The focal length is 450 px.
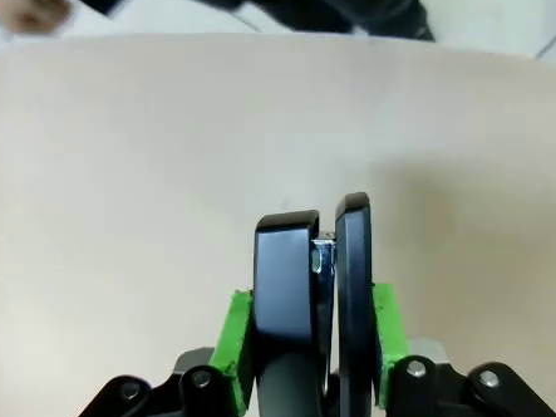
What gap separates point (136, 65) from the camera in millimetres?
283

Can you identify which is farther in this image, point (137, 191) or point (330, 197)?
point (137, 191)

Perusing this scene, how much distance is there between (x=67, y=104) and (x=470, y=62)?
27.4 cm

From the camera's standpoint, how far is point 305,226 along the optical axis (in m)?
0.132

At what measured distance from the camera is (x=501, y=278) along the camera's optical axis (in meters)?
0.223

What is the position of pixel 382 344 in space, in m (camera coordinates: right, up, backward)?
(0.027, -0.036, -0.115)

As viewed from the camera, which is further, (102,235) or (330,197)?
(102,235)

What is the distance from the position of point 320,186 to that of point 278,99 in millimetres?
55

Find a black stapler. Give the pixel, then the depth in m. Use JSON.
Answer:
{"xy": [291, 308], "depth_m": 0.132}

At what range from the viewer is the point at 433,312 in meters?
0.239

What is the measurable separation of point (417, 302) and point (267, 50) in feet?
0.540

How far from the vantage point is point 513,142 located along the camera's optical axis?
21.1 centimetres

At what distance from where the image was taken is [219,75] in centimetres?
26.3

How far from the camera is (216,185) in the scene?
0.902ft

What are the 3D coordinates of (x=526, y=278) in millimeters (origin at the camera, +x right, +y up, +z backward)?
(133, -38, -217)

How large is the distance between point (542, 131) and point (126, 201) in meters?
0.261

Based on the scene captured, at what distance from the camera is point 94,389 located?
0.346 m

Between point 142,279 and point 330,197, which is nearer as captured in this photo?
point 330,197
